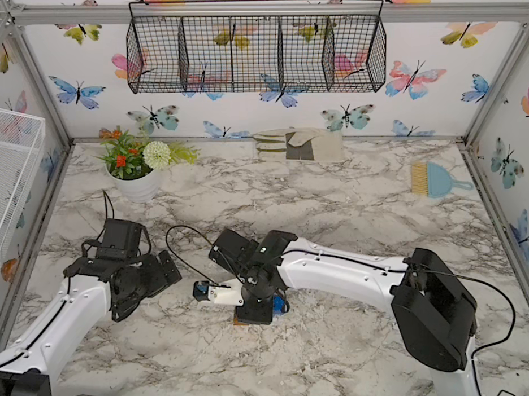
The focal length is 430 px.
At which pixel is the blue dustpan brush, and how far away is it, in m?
(430, 180), 1.138 m
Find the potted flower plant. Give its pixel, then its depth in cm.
(133, 164), 98.0 cm
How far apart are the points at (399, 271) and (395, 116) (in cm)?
79.5
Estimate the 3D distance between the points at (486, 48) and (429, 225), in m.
0.45
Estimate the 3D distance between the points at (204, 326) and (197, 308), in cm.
4.5
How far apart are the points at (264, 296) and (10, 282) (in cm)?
65.0
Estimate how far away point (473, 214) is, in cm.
107.0
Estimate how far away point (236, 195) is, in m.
1.12
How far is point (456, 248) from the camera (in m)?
1.01
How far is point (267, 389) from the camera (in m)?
0.82
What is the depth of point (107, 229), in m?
0.70
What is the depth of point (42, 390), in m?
0.41
